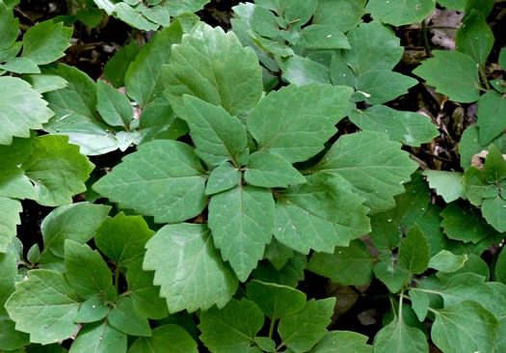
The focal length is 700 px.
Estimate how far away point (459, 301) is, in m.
0.50
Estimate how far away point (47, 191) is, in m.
0.47
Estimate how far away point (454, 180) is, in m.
0.56
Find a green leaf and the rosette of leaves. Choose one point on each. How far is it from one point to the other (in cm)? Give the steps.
Green leaf: pixel (158, 181), depth ≈ 44.4 cm
Rosette of leaves: pixel (250, 174), depth ≈ 45.3 cm
Offset across the image ≈ 5.8 cm
Depth offset = 45.3 - 44.4 = 0.9 cm
Total distance = √(offset across the image² + depth offset²) = √(5.8² + 0.9²) = 5.9 cm
